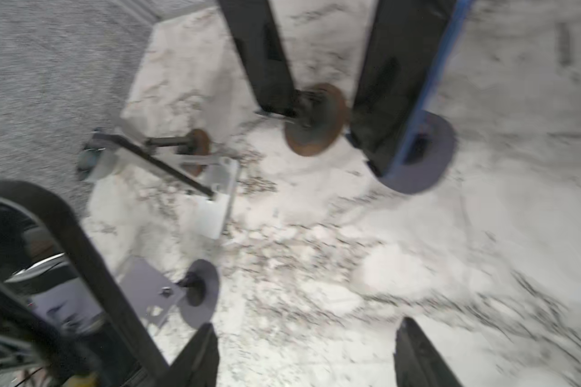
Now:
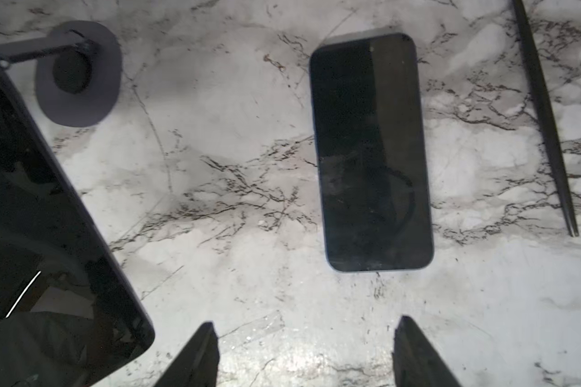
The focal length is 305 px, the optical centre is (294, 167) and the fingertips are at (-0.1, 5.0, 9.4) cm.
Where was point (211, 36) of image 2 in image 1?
[568, 166]
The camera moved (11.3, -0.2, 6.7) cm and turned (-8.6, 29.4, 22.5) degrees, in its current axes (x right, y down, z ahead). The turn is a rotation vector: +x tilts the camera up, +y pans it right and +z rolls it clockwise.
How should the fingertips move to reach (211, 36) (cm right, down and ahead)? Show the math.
Same point in image 1: (568, 166)
Lens distortion: small
Corrected for the turn = (568, 166) rotated by (8.6, -29.4, -22.5) degrees = (345, 69)
Parallax in x = 345 - 211 = 134 px
Pixels from centre = 345 - 294 = 51 px
Depth = (focal length * move right - pixels from centre * move ahead) / parallax = (305 * 11.3 - 51 * 6.7) / 134 = (3446.5 - 341.7) / 134 = 3104.8 / 134 = 23.2 cm
Right of the camera ≈ -6.3 cm
Down from the camera ≈ -9.4 cm
From the fingertips = (right, down, depth) - fingertips = (-6.3, -9.4, 23.2) - (-0.1, 5.0, 9.4) = (-6.2, -14.4, 13.8) cm
If I closed now, would that point be between the fingertips? no
